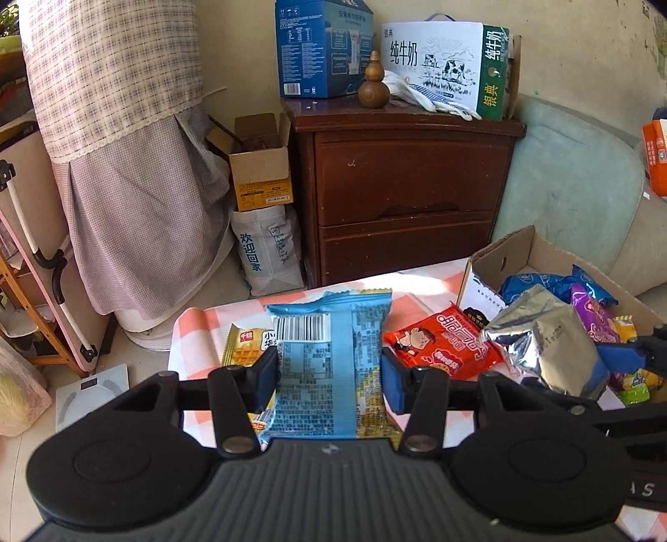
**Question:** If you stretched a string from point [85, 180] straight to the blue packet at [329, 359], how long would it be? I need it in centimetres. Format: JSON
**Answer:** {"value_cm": 55.4}

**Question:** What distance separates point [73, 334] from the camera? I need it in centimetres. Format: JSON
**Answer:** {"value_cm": 55.1}

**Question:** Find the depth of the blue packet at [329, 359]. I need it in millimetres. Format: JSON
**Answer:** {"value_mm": 138}

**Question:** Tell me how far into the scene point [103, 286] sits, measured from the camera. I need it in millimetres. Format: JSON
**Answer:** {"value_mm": 545}

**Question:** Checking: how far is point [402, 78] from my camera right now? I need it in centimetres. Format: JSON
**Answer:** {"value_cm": 61.5}

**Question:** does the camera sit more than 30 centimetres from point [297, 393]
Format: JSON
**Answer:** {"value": false}

